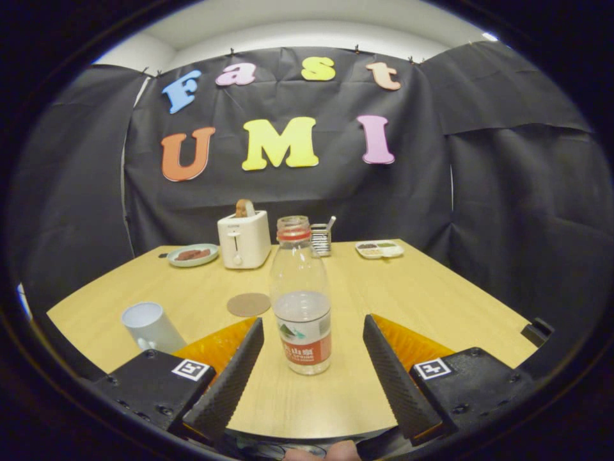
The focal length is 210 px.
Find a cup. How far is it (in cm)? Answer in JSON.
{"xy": [151, 328], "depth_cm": 17.4}
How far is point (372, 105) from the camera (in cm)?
79.0
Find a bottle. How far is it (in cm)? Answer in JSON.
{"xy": [299, 287], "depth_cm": 17.6}
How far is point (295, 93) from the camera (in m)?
0.79
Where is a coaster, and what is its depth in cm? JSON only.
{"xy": [247, 305], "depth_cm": 37.5}
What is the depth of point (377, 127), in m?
0.80
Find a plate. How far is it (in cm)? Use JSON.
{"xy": [373, 248], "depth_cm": 65.3}
